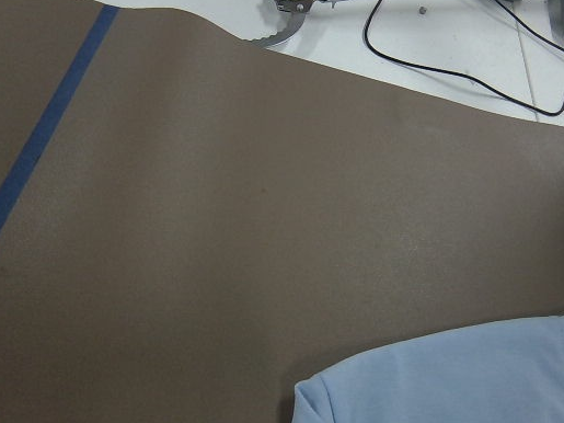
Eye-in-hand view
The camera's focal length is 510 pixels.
point x=455, y=250 z-depth - 29.4 cm
point x=332, y=198 depth value - 29.4 cm
3D distance between point x=300, y=410 and point x=455, y=250 - 13.1 cm
